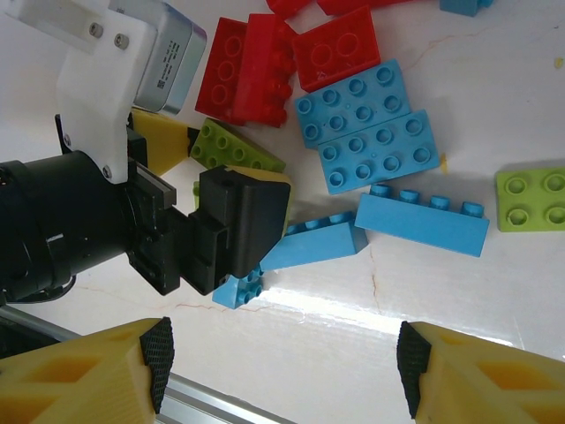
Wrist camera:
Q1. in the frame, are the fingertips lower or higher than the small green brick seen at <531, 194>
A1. Lower.

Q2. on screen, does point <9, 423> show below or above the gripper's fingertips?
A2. Below.

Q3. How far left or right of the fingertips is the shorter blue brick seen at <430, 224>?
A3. 74mm right.

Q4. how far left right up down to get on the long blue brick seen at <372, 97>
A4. 49mm right and 42mm up.

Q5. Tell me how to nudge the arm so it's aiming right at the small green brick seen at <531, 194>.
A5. 124mm right and 2mm up.

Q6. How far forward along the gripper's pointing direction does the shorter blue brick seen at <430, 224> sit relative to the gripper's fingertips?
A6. About 87mm.

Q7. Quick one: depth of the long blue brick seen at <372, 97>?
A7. About 195mm.

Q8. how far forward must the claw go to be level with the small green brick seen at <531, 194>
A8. About 92mm.

